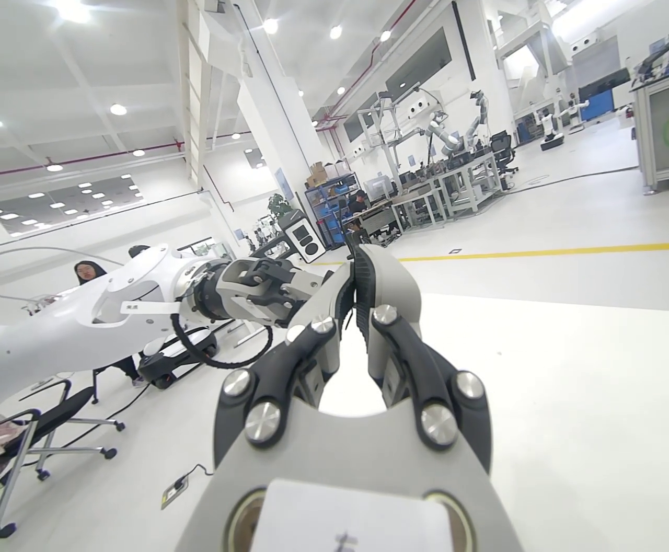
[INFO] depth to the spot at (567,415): 0.30m
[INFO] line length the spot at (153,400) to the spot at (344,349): 2.68m
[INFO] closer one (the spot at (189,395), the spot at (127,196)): the spot at (189,395)
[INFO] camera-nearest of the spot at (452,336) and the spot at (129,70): the spot at (452,336)
